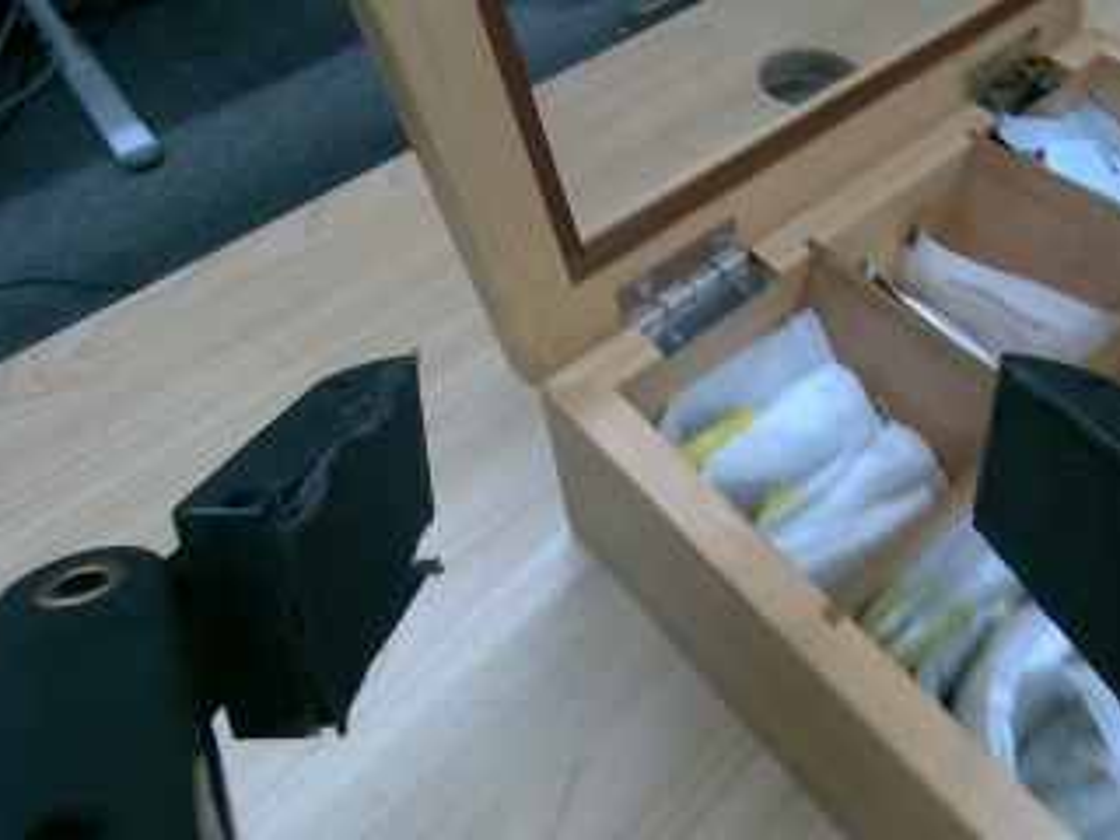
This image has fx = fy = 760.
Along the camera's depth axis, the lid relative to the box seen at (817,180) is farther.
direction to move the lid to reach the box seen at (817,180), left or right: right
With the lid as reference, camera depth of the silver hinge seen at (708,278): closer.
